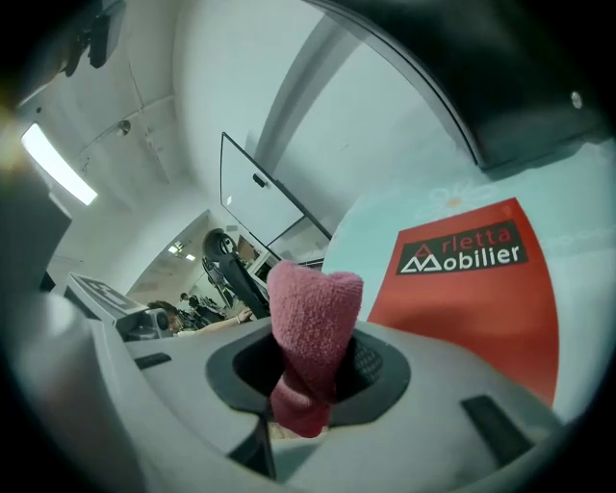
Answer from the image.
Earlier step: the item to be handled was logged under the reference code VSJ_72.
Pick the nearer of the surface at (x=433, y=220) and the surface at (x=191, y=177). Format: JSON
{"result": "surface at (x=433, y=220)"}

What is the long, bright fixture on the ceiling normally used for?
Lighting the room.

Going by depth from the camera, is the surface at (x=177, y=196) the nearer one relative to the surface at (x=345, y=302)? Format: JSON
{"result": false}

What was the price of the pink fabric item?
The photo cannot show its price.

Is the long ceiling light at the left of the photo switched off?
No, the ceiling light is switched on.

Hey, which is nearer the camera, the surface at (x=193, y=254) or the cloth at (x=313, y=309)? Format: JSON
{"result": "cloth at (x=313, y=309)"}

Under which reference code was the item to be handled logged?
VSJ_72.

